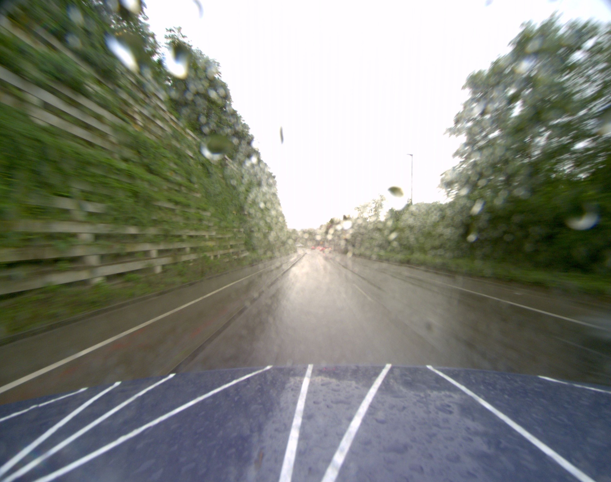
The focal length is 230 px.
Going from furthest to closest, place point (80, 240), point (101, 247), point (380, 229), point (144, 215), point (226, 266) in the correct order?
point (380, 229) → point (226, 266) → point (144, 215) → point (101, 247) → point (80, 240)

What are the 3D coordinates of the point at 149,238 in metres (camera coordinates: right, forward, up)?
(-5.62, 8.49, 0.09)

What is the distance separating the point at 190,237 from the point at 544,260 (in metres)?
14.0

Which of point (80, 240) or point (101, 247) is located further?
point (101, 247)

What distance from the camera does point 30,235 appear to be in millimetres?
4967

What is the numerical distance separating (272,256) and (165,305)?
65.7 feet

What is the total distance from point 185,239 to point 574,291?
13115 millimetres

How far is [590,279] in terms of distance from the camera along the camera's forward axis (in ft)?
20.9

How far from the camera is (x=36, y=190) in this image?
216 inches

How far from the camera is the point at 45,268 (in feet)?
17.8

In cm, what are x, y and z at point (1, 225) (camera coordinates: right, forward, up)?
(-572, 451, 28)

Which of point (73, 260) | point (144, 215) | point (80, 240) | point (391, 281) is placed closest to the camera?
point (73, 260)

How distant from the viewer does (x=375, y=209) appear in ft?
116

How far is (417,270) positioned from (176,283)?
1176 centimetres

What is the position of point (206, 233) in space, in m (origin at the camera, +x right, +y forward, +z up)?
(-5.56, 13.18, 0.39)

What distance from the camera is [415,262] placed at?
558 inches

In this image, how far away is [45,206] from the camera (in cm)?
530

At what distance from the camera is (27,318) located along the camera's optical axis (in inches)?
172

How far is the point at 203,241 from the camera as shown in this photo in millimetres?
12683

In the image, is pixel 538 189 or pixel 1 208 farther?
pixel 538 189

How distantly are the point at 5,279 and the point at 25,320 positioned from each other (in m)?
1.25

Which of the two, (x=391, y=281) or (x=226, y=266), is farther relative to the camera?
(x=226, y=266)

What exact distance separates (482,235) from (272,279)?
394 inches
